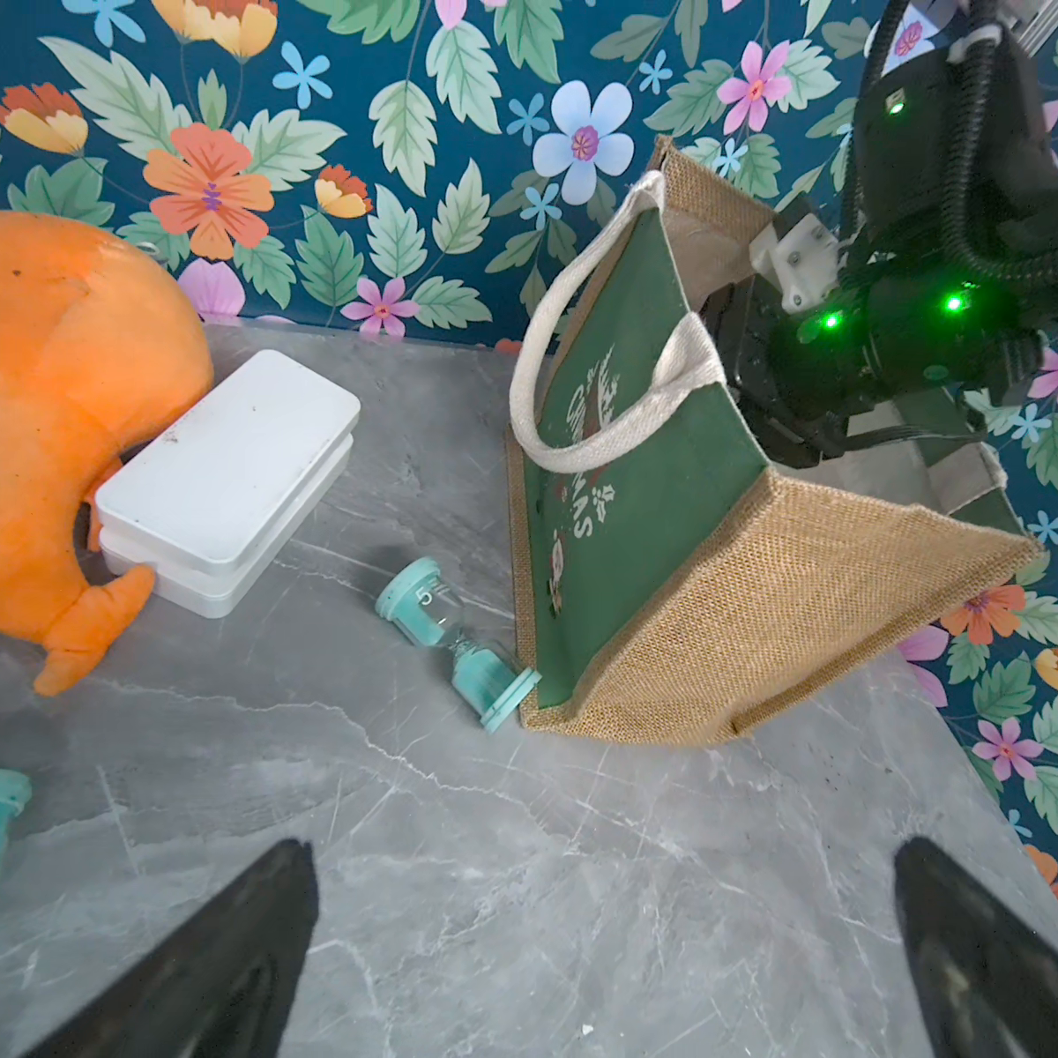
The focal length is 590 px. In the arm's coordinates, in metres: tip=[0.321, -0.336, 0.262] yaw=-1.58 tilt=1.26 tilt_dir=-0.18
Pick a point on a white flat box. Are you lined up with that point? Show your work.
White flat box: pixel (227, 478)
Going straight down, the gripper lands at: (340, 1027)
Gap right in the picture ~ -0.127 m
Gap up in the picture ~ 0.201 m
Picture right, in the arm's axes = (cos(yaw), sin(yaw)) = (cos(-1.58), sin(-1.58)) = (-0.009, -1.000)
Picture up, in the arm's axes = (-sin(yaw), cos(yaw)) = (1.000, -0.009)
Move = gap right * picture right + gap up * picture up = -0.127 * (-0.009, -1.000) + 0.201 * (1.000, -0.009) = (0.202, 0.125) m
Goal = tip + move = (0.321, -0.336) + (0.202, 0.125) = (0.523, -0.211) m
Distance to move = sqrt(0.202**2 + 0.125**2) = 0.238 m
Lined up (within 0.02 m)? 0.238 >= 0.02, so no
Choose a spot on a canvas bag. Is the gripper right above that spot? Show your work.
Canvas bag: pixel (759, 585)
Going straight down, the gripper lands at: (340, 1027)
Gap right in the picture ~ 0.116 m
Gap up in the picture ~ 0.145 m
Picture right, in the arm's axes = (cos(yaw), sin(yaw)) = (cos(-1.58), sin(-1.58)) = (-0.009, -1.000)
Picture up, in the arm's axes = (-sin(yaw), cos(yaw)) = (1.000, -0.009)
Move = gap right * picture right + gap up * picture up = 0.116 * (-0.009, -1.000) + 0.145 * (1.000, -0.009) = (0.144, -0.117) m
Goal = tip + move = (0.321, -0.336) + (0.144, -0.117) = (0.465, -0.453) m
Distance to move = sqrt(0.144**2 + (-0.117)**2) = 0.186 m
Lined up (within 0.02 m)? 0.186 >= 0.02, so no
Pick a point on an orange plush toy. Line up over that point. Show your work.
Orange plush toy: pixel (15, 403)
Going straight down, the gripper lands at: (340, 1027)
Gap right in the picture ~ -0.210 m
Gap up in the picture ~ 0.192 m
Picture right, in the arm's axes = (cos(yaw), sin(yaw)) = (cos(-1.58), sin(-1.58)) = (-0.009, -1.000)
Picture up, in the arm's axes = (-sin(yaw), cos(yaw)) = (1.000, -0.009)
Move = gap right * picture right + gap up * picture up = -0.210 * (-0.009, -1.000) + 0.192 * (1.000, -0.009) = (0.194, 0.208) m
Goal = tip + move = (0.321, -0.336) + (0.194, 0.208) = (0.515, -0.128) m
Distance to move = sqrt(0.194**2 + 0.208**2) = 0.284 m
Lined up before moving (within 0.02 m)? 0.284 >= 0.02, so no
